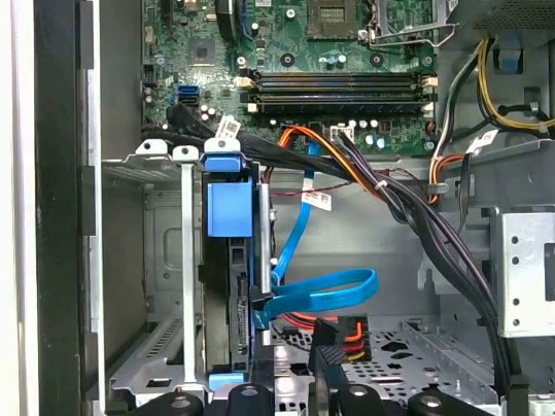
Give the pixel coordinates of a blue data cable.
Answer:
(318, 291)

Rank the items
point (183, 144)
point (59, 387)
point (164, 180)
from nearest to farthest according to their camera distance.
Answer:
point (59, 387)
point (183, 144)
point (164, 180)

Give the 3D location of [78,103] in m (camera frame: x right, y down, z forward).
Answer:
(-0.089, -0.047, 0.180)

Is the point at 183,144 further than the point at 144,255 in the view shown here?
No

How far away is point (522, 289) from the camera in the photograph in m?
0.199

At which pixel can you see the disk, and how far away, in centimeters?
[239,310], 20.4 centimeters

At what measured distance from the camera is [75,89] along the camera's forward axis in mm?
179

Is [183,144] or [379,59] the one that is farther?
[379,59]

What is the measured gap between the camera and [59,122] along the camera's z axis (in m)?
0.178

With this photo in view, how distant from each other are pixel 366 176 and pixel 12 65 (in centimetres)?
31.7

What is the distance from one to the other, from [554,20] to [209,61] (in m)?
0.266

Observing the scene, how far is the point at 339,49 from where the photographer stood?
0.343 meters

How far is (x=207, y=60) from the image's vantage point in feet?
1.106

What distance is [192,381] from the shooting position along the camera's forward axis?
199mm

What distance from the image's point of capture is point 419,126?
346 mm

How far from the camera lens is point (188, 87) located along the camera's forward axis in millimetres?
330

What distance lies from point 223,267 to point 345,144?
148 millimetres

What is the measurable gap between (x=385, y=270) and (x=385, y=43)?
0.192 m

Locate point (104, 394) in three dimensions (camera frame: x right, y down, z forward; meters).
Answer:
(-0.080, 0.086, 0.186)
